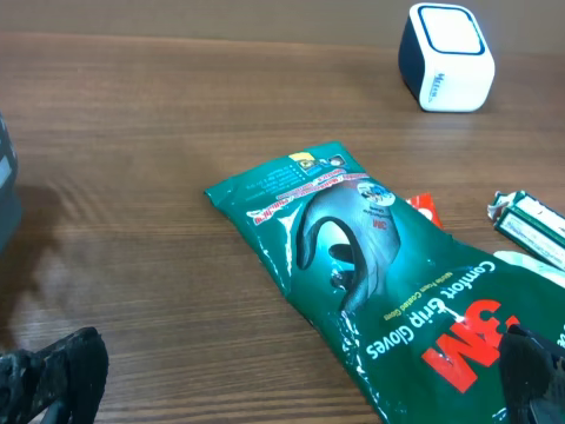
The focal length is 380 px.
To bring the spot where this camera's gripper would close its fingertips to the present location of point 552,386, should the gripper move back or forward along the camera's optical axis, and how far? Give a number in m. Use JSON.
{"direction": "back", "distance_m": 0.026}

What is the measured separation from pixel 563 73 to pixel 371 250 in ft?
1.801

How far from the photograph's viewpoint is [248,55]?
532mm

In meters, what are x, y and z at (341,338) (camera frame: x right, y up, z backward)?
(0.035, -0.073, -0.219)

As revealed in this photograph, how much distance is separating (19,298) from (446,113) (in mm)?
458

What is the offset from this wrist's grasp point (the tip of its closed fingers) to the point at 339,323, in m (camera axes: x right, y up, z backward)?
(0.029, -0.032, -0.129)

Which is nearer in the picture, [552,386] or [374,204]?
[552,386]

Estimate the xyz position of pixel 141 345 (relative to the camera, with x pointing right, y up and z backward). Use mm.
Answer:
(-84, -80, -233)

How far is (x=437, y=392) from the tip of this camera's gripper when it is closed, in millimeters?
137

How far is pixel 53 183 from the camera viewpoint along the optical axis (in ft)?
1.081

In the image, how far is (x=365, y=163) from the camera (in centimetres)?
37.5

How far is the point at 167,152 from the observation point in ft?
1.208

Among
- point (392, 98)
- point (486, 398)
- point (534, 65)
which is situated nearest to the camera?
point (486, 398)

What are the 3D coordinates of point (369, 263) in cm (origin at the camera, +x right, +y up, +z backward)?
(5.8, -3.4, -25.0)

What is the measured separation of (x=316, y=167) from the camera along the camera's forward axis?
0.326m

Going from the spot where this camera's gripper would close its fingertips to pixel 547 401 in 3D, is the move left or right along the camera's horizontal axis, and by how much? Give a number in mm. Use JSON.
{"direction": "right", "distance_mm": 47}

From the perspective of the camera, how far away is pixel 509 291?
0.735 feet

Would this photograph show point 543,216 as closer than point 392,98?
Yes

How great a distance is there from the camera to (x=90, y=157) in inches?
14.05

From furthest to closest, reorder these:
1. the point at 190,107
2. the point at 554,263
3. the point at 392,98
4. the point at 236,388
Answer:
the point at 392,98 → the point at 190,107 → the point at 554,263 → the point at 236,388

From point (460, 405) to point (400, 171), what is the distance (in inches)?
9.06

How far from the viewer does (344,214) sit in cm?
27.6

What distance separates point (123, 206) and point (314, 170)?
159 mm

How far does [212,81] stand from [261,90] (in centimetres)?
6.2

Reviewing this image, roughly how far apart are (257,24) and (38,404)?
22.61 inches

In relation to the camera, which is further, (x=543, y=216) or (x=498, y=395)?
(x=543, y=216)

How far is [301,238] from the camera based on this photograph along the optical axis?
0.875 ft
